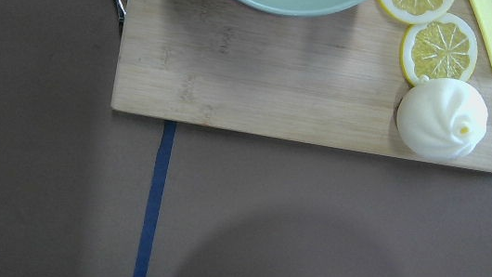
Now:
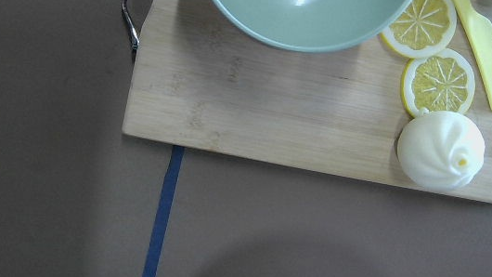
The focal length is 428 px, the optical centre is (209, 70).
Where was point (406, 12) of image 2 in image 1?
out of view
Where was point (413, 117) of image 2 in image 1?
[413, 86]
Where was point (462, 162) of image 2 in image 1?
[464, 130]
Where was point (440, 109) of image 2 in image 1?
[441, 76]
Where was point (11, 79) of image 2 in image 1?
out of view
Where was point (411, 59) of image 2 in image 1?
[411, 26]
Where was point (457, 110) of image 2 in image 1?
[458, 77]
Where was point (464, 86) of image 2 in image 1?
[466, 53]
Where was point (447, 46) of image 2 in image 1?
[448, 11]
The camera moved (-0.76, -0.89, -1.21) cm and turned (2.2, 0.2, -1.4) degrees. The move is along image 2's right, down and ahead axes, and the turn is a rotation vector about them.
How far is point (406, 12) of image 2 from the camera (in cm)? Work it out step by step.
Match in image 1: out of view, so can't triangulate
Depth ≈ 32.2 cm
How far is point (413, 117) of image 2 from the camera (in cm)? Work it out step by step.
Match in image 1: (413, 86)
Lens distortion: small
With the camera's turn undone = (413, 86) rotated by (-2.2, -0.2, 1.4) degrees = (411, 107)
Parallax in y = 107 − 117 = -10 px
Pixels from centre = 107 − 70 = 37 px
Depth = (focal length × move down − pixels from centre × move ahead) / parallax = (428 × (-0.89) − 37 × (-1.21)) / (-10) = (-380.92 − (-44.77)) / (-10) = -336.15 / (-10) = 33.6 cm
